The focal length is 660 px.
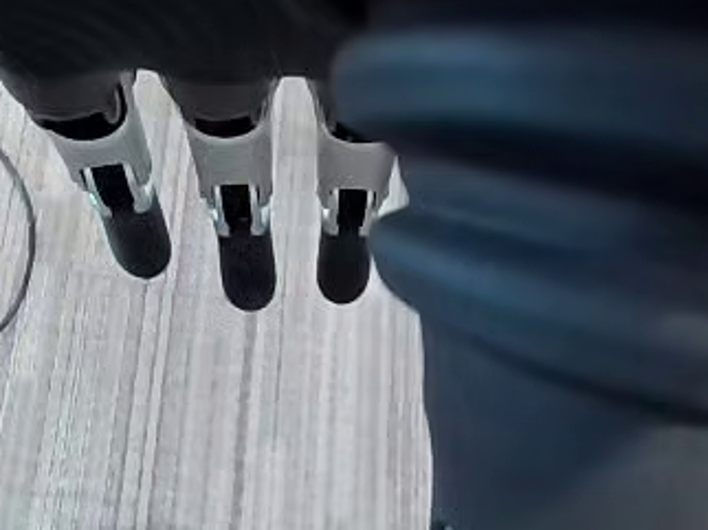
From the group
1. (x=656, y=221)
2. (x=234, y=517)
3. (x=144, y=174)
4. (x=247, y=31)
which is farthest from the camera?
(x=234, y=517)

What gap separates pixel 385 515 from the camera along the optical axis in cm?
58.5

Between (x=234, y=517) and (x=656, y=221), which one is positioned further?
(x=234, y=517)

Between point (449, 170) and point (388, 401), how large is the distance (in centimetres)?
59.3

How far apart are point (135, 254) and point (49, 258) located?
1.580 ft

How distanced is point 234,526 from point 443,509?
529 millimetres

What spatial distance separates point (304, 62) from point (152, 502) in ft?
1.74

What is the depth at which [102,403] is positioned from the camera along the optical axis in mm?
568

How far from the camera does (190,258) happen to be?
648 millimetres

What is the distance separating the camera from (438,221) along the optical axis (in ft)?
0.21

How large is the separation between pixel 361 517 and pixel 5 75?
1.759ft

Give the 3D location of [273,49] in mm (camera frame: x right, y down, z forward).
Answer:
(-10, -25, 87)

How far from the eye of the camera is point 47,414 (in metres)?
0.55

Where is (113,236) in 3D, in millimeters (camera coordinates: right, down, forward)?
(-61, -6, 175)

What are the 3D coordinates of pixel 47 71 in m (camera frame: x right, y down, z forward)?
(-0.044, -0.027, 0.105)

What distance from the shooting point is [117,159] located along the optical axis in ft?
0.50

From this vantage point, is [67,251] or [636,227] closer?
[636,227]

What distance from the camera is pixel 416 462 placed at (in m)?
0.62

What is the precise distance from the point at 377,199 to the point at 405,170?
0.10 m

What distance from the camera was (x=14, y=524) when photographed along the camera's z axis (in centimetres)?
50.7

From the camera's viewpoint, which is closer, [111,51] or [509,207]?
[509,207]

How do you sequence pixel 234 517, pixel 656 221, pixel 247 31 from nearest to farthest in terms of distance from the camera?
pixel 656 221
pixel 247 31
pixel 234 517

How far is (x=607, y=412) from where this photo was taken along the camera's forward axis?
55 millimetres
